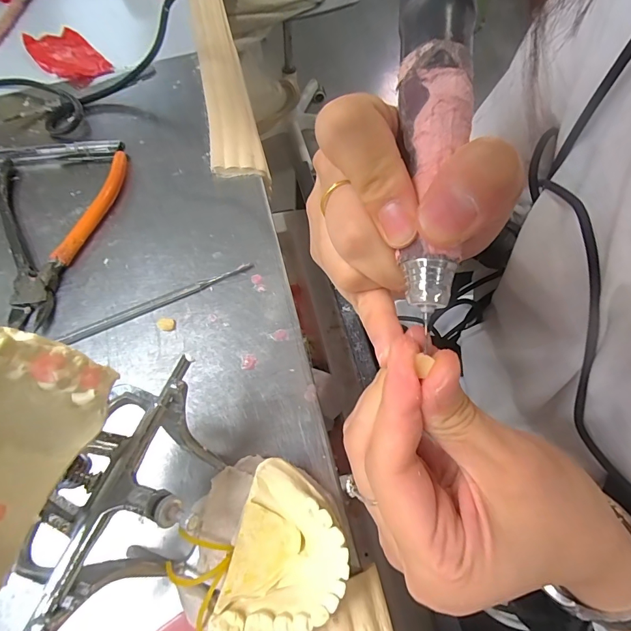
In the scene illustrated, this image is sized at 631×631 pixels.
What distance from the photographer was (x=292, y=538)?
17.1 cm

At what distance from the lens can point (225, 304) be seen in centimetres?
25.2

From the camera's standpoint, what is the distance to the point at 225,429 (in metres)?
0.216

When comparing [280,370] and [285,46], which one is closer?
[280,370]

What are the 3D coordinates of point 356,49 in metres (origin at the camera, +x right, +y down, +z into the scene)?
(0.167, -1.074, 1.547)

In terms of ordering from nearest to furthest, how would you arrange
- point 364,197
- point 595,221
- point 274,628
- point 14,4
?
1. point 364,197
2. point 274,628
3. point 595,221
4. point 14,4

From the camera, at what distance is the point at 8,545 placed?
9.5cm

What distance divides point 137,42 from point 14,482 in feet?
1.539

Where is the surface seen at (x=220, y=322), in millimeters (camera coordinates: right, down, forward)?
(-61, 5, 246)

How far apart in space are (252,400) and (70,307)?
0.133 m

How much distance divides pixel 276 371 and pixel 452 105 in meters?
0.164

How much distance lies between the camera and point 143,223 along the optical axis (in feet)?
0.912

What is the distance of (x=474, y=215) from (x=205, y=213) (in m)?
0.219

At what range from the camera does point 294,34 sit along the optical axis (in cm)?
117.3

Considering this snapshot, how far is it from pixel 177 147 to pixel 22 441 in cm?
27.5

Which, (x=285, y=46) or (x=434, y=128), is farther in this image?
(x=285, y=46)

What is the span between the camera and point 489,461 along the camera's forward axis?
0.428ft

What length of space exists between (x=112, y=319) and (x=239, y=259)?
0.294ft

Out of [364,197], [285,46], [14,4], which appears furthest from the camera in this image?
[285,46]

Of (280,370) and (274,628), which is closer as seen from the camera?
(274,628)

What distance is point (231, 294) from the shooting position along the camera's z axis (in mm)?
256

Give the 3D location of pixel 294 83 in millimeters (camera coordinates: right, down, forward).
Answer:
(-67, -735, 1214)

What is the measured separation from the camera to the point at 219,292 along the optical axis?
25.6 centimetres
